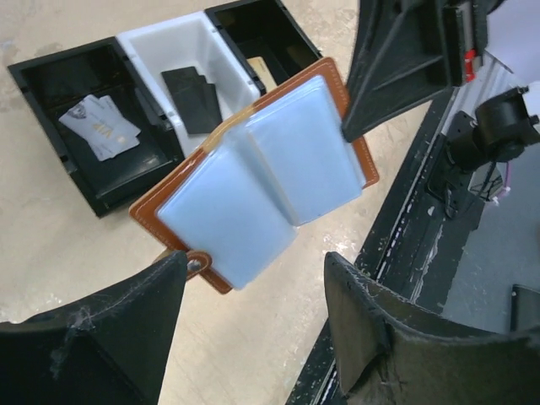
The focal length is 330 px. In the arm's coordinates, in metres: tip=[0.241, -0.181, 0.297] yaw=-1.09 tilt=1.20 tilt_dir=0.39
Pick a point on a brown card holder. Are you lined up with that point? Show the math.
Brown card holder: pixel (145, 207)
Going straight down, the gripper lands at: (233, 283)
Error right in the image ≈ -0.056 m
Error up in the image ≈ 0.034 m
Image right, in the arm's axes = (cos(yaw), sin(yaw)) = (cos(-1.09), sin(-1.09)) = (0.462, -0.887)
Image up, in the arm's axes = (-sin(yaw), cos(yaw)) = (0.887, 0.462)
Move = error right · image right + error up · image up = -0.056 · (0.462, -0.887) + 0.034 · (0.887, 0.462) = (0.004, 0.065) m
New position = tip + move = (0.241, -0.181) + (0.004, 0.065) = (0.245, -0.116) m
Length of the move = √(0.004² + 0.065²) = 0.065 m
Lined up (within 0.02 m)? 0.065 ≥ 0.02, so no
